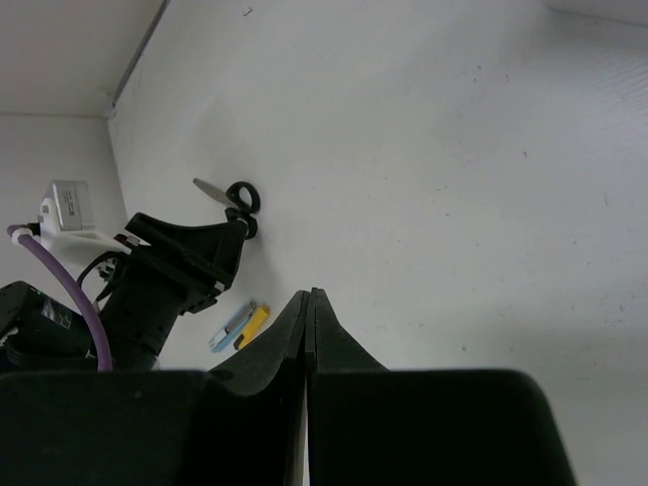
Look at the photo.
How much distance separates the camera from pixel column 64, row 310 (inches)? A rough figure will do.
Estimated at 10 in.

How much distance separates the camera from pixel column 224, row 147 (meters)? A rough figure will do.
That's 0.46 m.

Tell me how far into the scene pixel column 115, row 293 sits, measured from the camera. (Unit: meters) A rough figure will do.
I'd estimate 0.31 m.

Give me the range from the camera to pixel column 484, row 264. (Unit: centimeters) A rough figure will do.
About 25 cm.

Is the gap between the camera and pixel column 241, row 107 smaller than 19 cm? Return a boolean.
False

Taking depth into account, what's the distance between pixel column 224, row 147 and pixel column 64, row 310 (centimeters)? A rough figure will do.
roughly 26 cm

